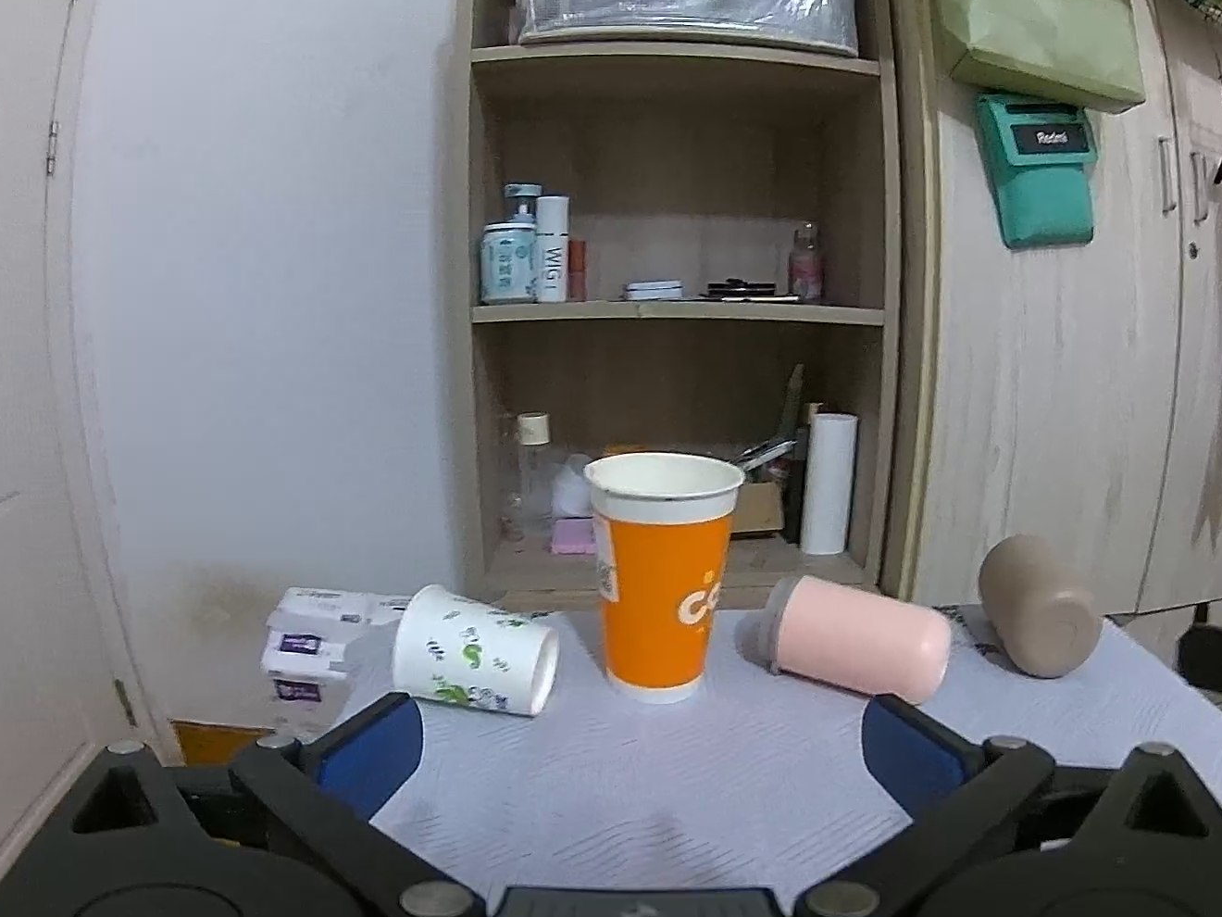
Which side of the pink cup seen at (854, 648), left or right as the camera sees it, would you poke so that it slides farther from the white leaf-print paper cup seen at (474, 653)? Left
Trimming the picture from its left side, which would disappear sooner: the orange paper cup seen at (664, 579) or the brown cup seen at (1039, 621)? The orange paper cup
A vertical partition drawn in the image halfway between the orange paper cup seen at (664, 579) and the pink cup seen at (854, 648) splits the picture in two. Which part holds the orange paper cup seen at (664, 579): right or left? Left
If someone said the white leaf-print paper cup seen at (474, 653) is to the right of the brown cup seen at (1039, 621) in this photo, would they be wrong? Yes
